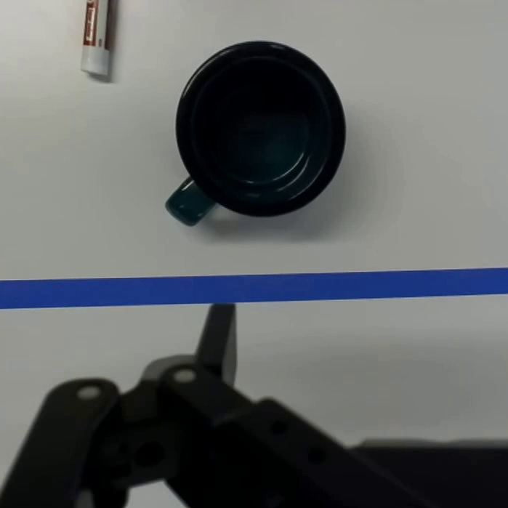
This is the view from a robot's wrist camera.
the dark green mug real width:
102 millimetres
